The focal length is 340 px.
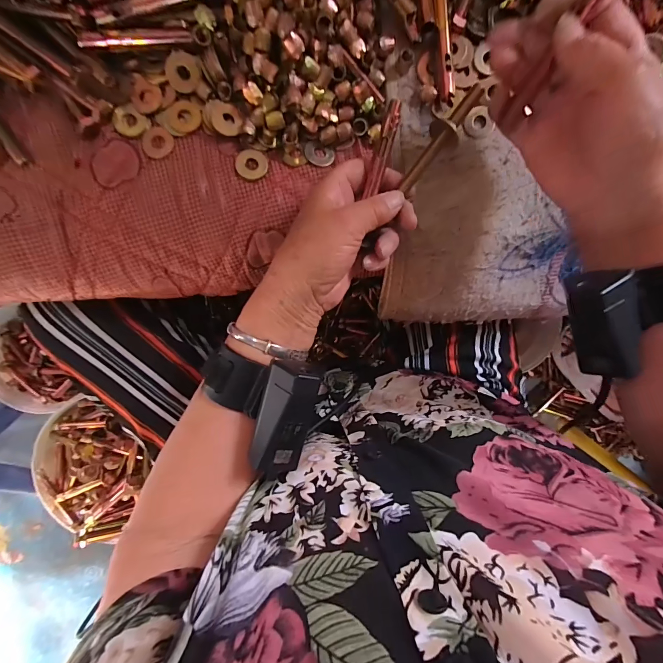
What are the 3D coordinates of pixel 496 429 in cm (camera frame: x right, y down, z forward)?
(11.3, 6.7, 23.4)

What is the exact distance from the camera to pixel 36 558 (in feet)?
2.56

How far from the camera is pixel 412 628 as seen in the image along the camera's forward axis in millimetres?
141

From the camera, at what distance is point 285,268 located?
0.722ft

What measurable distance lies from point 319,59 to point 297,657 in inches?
13.95

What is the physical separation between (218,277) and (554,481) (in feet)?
0.92

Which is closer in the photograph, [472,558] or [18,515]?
[472,558]

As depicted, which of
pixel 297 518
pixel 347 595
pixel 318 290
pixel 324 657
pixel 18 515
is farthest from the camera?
pixel 18 515

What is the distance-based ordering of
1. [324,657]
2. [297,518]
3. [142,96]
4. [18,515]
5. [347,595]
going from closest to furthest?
[324,657]
[347,595]
[297,518]
[142,96]
[18,515]

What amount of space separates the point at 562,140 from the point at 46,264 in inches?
15.03

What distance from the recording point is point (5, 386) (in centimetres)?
58.0

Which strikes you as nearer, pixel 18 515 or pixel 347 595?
pixel 347 595

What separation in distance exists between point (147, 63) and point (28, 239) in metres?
0.17

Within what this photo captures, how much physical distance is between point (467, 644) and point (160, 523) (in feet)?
0.61

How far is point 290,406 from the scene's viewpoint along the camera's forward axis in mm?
197

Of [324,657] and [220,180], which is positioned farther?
[220,180]

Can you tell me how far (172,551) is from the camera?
21.3cm

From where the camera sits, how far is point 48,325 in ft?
1.01

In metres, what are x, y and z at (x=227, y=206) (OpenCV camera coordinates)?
(-0.082, -0.098, 0.269)

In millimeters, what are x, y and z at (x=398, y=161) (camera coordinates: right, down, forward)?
(54, -137, 274)

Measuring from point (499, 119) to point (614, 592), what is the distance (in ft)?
0.92

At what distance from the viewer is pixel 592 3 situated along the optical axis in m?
0.20

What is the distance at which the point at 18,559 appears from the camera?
74.4 cm
